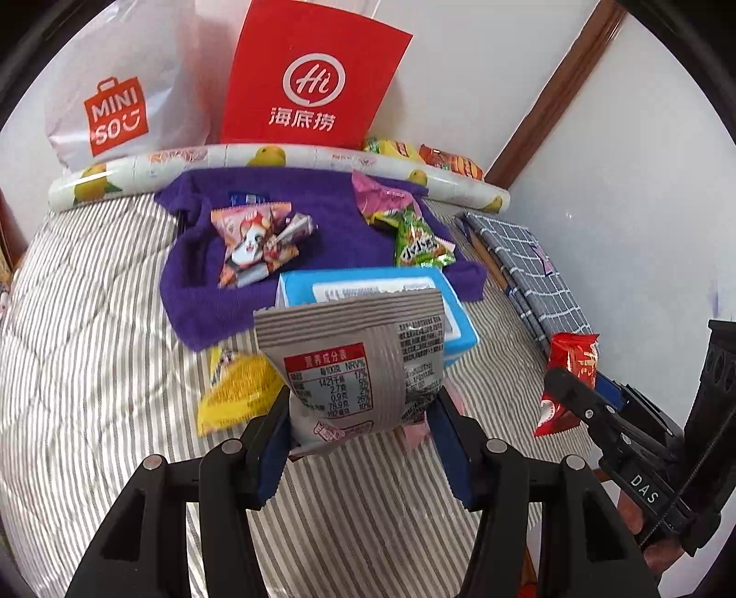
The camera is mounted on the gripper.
The camera is separated from the surface at (356, 374) by 80 millimetres.
The estimated depth of the surface at (581, 455) from the camera is 284 millimetres.
The segment joining the surface at (356, 374) and the surface at (209, 236) has a length of 256 millimetres.
Going straight from the surface at (597, 328) to the surface at (581, 455) covers 374 millimetres.
In this image, the depth of the surface at (267, 514) is roughly 152 millimetres.
Measured point to point, the surface at (589, 421) and the surface at (267, 514) are 211 millimetres apart.
The surface at (209, 236) appears at a camera distance of 255 millimetres.
